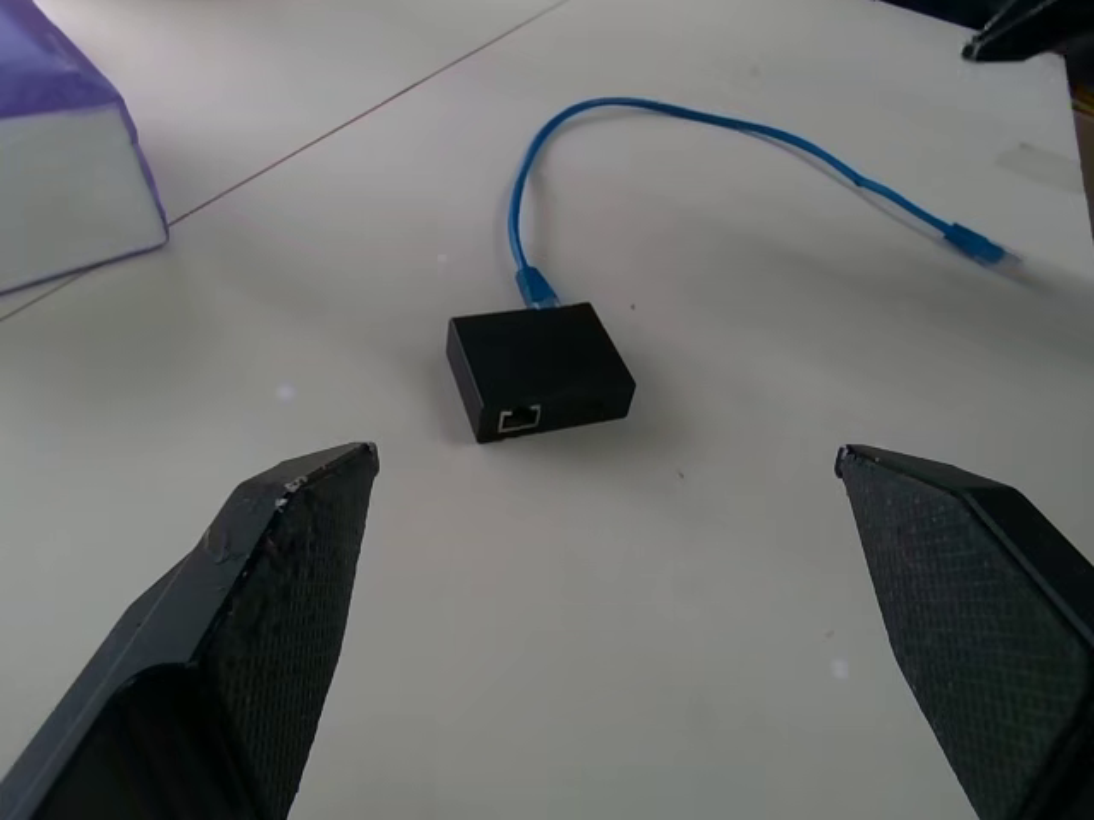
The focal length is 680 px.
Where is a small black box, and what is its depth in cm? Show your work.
Location: (537, 371)
Opposite edges: (457, 382), (617, 354)
Apparent size = √((617 - 457)² + (382 - 354)²) = 162 px
True size ≈ 5.3 cm
Distance from the camera = focal length × true size / apparent size = 680 × 5.3 / 162 = 22.2 cm
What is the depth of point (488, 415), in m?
0.205
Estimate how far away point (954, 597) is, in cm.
7.4
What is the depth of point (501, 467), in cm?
20.6
